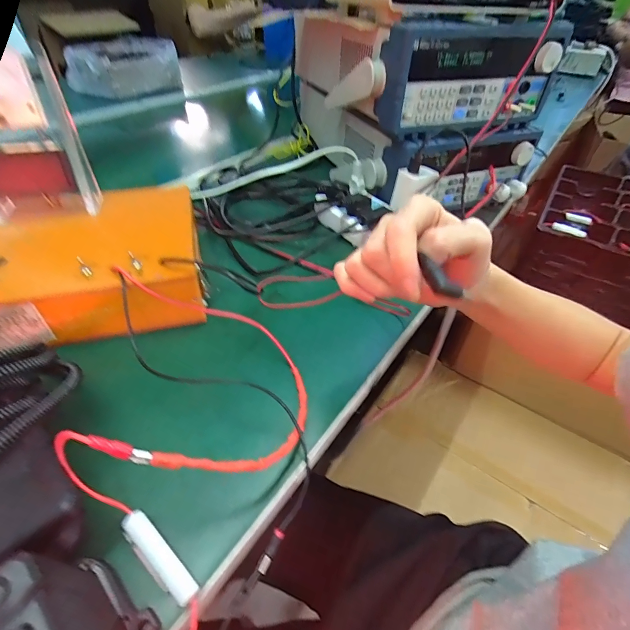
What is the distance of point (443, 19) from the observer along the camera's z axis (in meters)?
0.359

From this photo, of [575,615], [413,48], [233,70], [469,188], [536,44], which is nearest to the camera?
[575,615]

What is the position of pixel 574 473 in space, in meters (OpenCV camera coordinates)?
(0.531, 0.323, 0.738)

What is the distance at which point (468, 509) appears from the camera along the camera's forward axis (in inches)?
26.69

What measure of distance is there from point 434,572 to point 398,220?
0.366 metres

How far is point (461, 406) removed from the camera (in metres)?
0.868

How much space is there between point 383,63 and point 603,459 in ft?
2.800

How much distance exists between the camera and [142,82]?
35.30 inches

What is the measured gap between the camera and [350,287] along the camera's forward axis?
0.757ft

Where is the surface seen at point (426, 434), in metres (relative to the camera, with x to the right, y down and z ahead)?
(0.242, 0.261, 0.782)

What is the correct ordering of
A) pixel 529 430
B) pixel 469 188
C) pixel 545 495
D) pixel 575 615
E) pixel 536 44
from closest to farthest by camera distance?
pixel 575 615
pixel 536 44
pixel 469 188
pixel 545 495
pixel 529 430

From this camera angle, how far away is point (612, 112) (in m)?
1.449

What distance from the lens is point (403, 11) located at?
356 mm

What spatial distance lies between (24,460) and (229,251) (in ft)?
0.919

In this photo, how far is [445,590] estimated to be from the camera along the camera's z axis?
1.147 ft

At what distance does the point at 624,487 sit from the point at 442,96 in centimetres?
79.3

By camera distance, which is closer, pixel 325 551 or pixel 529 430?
pixel 325 551

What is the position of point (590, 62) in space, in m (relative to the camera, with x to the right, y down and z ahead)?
(0.889, -0.816, 1.138)

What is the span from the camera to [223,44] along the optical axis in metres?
1.540

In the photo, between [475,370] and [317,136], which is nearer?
[317,136]

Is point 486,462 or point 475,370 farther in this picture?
point 475,370

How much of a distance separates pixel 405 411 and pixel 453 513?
0.203 meters

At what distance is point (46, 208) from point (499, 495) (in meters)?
0.861
